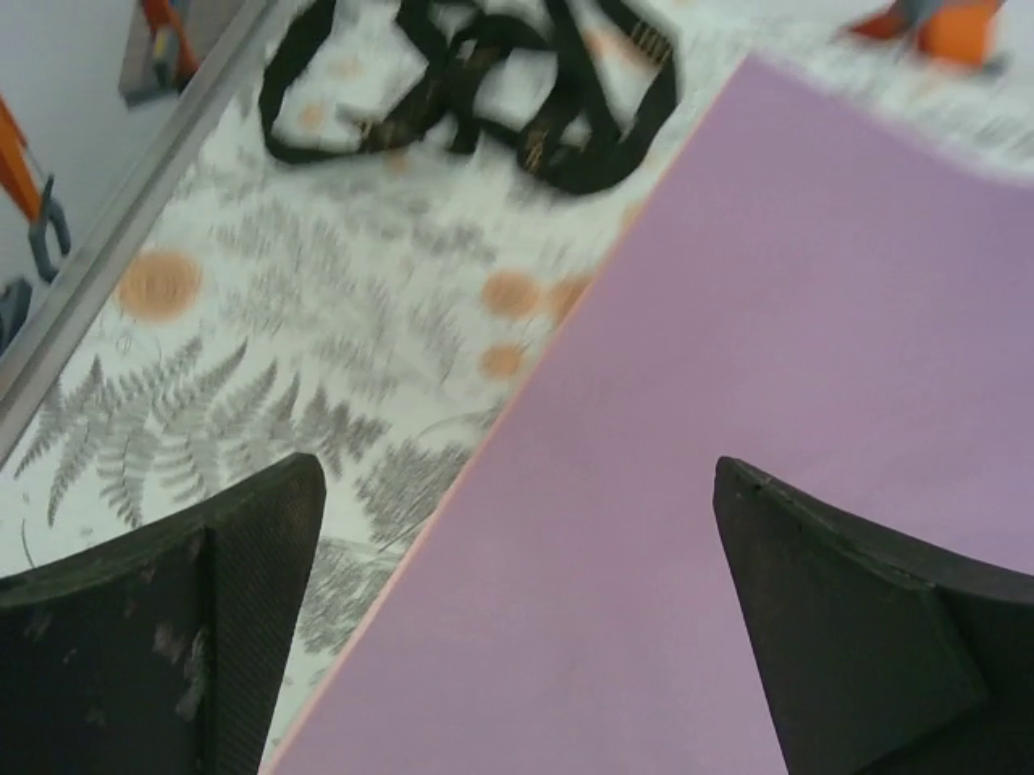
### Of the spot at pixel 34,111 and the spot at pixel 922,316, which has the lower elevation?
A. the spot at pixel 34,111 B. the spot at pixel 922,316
B.

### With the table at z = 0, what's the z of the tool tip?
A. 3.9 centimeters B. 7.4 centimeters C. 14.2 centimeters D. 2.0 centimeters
C.

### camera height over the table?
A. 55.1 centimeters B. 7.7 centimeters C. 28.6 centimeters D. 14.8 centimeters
C.

